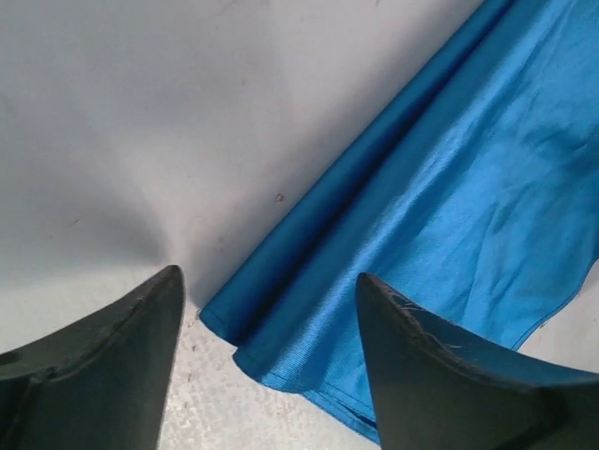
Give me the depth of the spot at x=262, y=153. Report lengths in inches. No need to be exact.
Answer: 6 inches
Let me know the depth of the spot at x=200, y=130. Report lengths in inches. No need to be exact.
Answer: 5 inches
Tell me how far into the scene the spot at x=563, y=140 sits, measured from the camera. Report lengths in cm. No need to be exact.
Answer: 26 centimeters
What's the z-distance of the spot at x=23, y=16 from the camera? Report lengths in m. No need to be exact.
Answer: 0.10 meters
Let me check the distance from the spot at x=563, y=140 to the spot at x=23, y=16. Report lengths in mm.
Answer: 271 millimeters
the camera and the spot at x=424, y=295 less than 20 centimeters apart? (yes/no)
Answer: no
